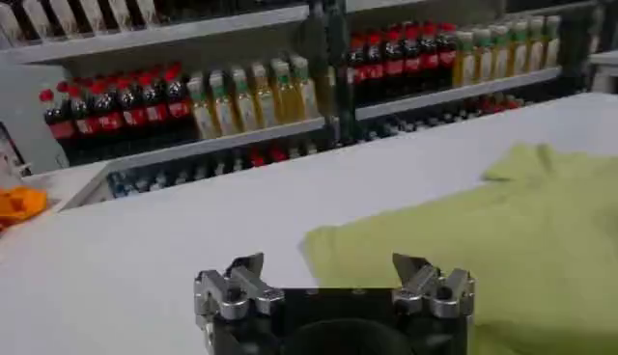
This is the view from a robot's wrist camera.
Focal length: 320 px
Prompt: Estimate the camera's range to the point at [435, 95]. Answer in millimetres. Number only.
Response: 1188

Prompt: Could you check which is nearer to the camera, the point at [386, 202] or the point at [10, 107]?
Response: point at [386, 202]

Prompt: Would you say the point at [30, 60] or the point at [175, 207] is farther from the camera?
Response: point at [30, 60]

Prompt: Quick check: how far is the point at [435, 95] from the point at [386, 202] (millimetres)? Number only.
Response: 897

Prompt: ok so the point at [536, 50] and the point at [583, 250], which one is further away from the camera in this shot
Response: point at [536, 50]

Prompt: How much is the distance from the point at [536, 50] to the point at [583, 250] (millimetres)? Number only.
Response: 1234

